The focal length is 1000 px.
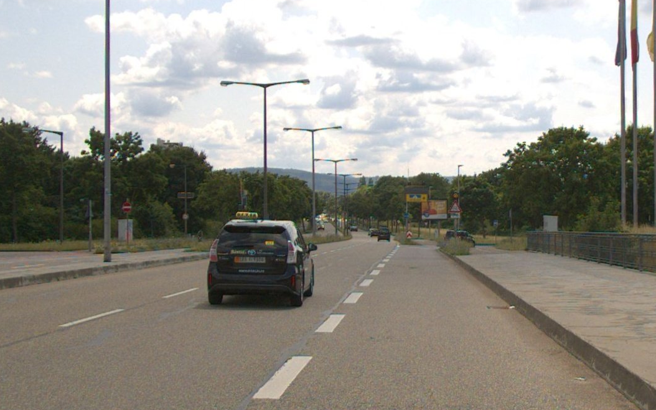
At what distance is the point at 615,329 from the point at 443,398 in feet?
14.5

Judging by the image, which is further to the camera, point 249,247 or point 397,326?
point 249,247

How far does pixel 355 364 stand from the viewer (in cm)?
1067

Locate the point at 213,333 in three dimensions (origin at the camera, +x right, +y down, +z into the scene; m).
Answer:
(-1.51, 1.62, 13.46)

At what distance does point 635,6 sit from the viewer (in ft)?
231

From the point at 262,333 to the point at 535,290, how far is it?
7.41m

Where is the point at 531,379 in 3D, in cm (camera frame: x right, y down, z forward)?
(198, 162, 966)

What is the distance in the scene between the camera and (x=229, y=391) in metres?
8.90

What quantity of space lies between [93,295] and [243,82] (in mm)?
45534

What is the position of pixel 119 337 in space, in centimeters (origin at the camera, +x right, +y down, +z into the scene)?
(-265, 162, 1316)

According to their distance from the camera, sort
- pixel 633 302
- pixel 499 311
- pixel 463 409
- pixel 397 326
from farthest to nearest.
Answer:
1. pixel 499 311
2. pixel 633 302
3. pixel 397 326
4. pixel 463 409

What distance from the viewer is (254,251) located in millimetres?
17801

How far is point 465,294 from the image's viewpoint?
70.6 ft

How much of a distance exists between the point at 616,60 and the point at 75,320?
5982 centimetres

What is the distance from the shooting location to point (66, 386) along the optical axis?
9224mm

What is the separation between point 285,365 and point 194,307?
24.6 ft

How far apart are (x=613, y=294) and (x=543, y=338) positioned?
5.06m

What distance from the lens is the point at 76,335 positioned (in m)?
13.2

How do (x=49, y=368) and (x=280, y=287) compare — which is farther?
(x=280, y=287)

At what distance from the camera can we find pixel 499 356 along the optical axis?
1140 centimetres

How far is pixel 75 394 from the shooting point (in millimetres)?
8695

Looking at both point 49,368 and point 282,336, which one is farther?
point 282,336

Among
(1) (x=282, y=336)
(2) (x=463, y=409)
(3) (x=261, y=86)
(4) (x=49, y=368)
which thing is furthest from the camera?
(3) (x=261, y=86)
